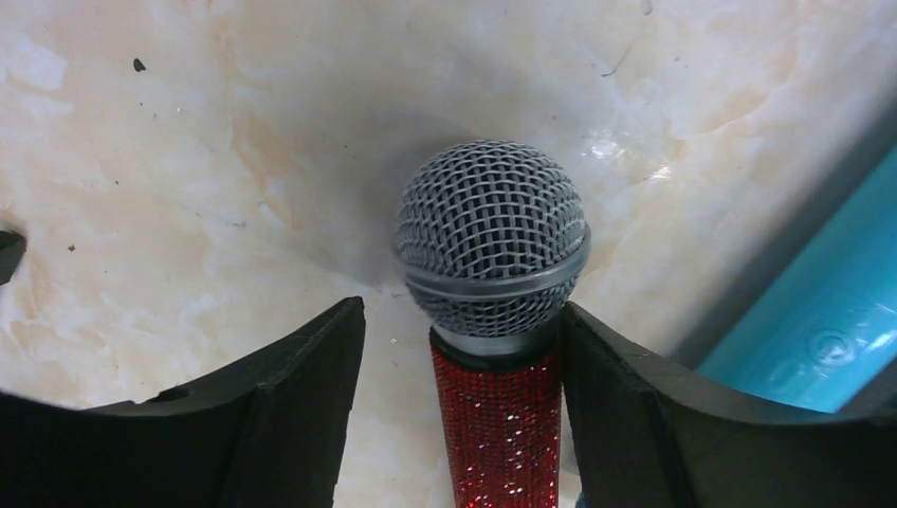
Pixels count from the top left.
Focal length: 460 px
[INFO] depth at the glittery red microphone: 99 millimeters
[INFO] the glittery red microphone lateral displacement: Right by 7 millimeters
